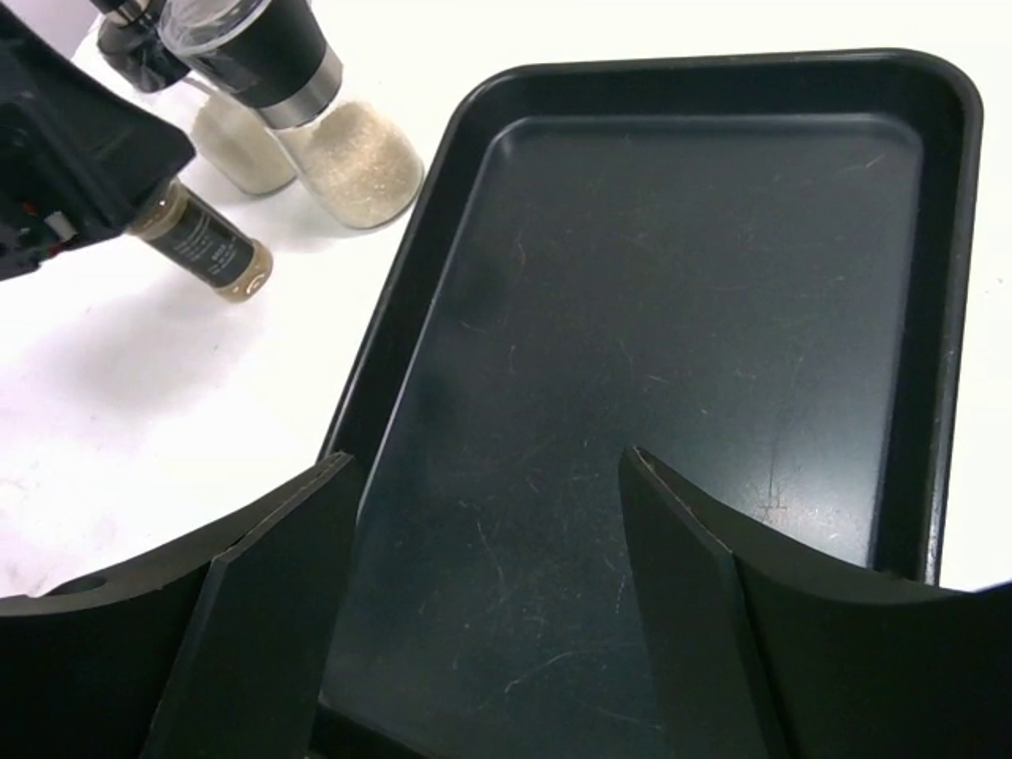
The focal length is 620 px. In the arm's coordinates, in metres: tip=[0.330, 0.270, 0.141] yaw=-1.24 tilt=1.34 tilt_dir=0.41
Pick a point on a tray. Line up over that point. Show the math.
Tray: pixel (701, 261)
Where the gripper would land: (598, 552)
Error right in the image ≈ 0.058 m
Error up in the image ≈ 0.124 m
Image right, in the arm's axes = (cos(yaw), sin(yaw)) = (cos(-1.24), sin(-1.24)) = (0.325, -0.946)
Image up, in the arm's axes = (-sin(yaw), cos(yaw)) = (0.946, 0.325)
Move = error right × image right + error up × image up = 0.058 × (0.325, -0.946) + 0.124 × (0.946, 0.325) = (0.136, -0.015) m
New position = tip + move = (0.330, 0.270) + (0.136, -0.015) = (0.466, 0.255) m
Length of the move = √(0.136² + (-0.015)²) = 0.137 m
Lined up to begin with (within 0.02 m)? 0.137 ≥ 0.02, so no
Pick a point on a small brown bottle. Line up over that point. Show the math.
Small brown bottle: pixel (177, 222)
Where the gripper would land: (598, 552)
Error right in the image ≈ -0.190 m
Error up in the image ≈ 0.168 m
Image right, in the arm's axes = (cos(yaw), sin(yaw)) = (cos(-1.24), sin(-1.24)) = (0.325, -0.946)
Image up, in the arm's axes = (-sin(yaw), cos(yaw)) = (0.946, 0.325)
Move = error right × image right + error up × image up = -0.190 × (0.325, -0.946) + 0.168 × (0.946, 0.325) = (0.097, 0.234) m
New position = tip + move = (0.330, 0.270) + (0.097, 0.234) = (0.427, 0.504) m
Length of the move = √(0.097² + 0.234²) = 0.253 m
Lined up to begin with (within 0.02 m)? 0.253 ≥ 0.02, so no
